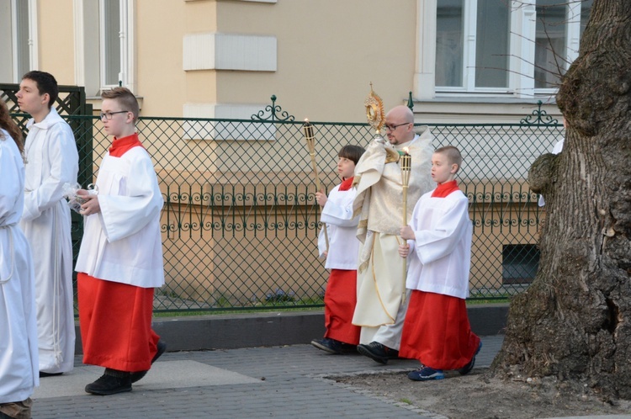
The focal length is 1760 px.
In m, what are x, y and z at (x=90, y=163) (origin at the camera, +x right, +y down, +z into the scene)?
(-1.99, -0.40, 15.52)

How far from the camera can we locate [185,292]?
1705cm

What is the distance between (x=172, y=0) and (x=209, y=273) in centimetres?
297

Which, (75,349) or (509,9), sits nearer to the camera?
(75,349)

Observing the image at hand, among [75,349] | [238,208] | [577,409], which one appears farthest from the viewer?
[238,208]

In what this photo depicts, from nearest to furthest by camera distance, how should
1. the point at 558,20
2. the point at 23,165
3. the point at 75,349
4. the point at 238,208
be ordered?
1. the point at 23,165
2. the point at 75,349
3. the point at 238,208
4. the point at 558,20

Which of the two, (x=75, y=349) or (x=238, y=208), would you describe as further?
(x=238, y=208)

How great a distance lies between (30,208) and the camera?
1164 cm

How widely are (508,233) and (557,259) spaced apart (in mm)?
6644

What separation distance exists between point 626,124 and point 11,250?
4.33m

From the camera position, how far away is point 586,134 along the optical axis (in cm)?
1140

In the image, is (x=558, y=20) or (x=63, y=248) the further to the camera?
(x=558, y=20)

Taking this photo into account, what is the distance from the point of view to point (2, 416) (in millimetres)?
8697

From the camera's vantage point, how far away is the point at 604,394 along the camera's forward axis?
36.1ft

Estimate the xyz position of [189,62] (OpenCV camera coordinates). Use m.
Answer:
(-1.25, -1.46, 17.53)

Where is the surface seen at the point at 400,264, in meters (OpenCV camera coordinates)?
(0.64, 0.41, 13.16)

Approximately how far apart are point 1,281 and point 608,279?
4241mm

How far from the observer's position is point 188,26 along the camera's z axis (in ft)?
57.7

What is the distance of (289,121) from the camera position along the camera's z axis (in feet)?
48.3

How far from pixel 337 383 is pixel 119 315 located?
1894mm

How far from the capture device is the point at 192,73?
17595 millimetres

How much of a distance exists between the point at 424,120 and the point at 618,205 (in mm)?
7727

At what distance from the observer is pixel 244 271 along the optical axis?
1656cm
